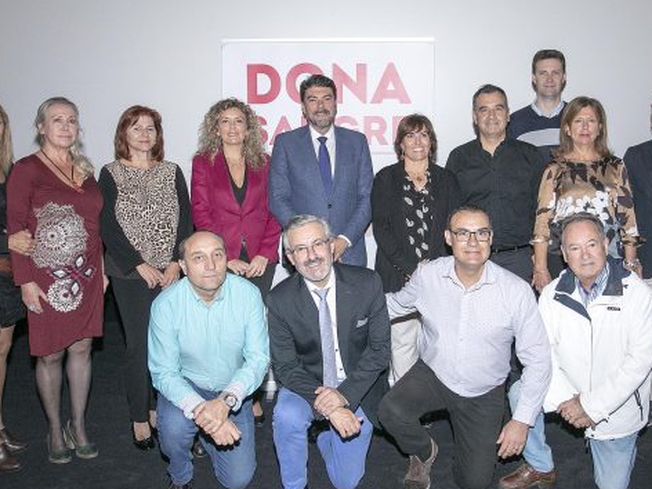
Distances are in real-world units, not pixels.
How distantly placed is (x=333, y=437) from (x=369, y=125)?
2760 mm

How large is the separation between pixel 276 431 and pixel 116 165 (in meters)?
1.48

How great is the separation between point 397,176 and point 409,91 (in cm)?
180

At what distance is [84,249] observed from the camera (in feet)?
9.70

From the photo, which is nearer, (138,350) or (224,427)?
(224,427)

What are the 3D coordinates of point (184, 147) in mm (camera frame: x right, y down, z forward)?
(-1093, -757, 5055)

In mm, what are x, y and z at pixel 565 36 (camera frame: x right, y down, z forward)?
(1795, -1558, 4666)

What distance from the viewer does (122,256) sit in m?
3.03

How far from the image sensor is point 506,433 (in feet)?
8.10

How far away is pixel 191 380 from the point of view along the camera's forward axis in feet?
9.00

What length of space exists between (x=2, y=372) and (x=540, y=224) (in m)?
2.62

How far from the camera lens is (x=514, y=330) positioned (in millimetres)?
2586

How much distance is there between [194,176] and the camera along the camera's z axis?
3229 millimetres

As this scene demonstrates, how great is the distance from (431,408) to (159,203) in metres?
1.58

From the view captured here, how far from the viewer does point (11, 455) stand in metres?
3.06

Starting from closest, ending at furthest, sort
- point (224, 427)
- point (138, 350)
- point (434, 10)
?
point (224, 427), point (138, 350), point (434, 10)

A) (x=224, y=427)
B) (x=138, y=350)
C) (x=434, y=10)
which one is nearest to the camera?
(x=224, y=427)

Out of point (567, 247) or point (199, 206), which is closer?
point (567, 247)

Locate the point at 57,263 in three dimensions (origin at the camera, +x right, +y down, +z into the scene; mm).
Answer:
(-1169, 81, 2893)

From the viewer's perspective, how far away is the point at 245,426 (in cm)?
273

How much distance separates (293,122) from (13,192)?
239cm

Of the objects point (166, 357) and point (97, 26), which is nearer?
point (166, 357)

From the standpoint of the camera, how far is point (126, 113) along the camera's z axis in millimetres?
3086
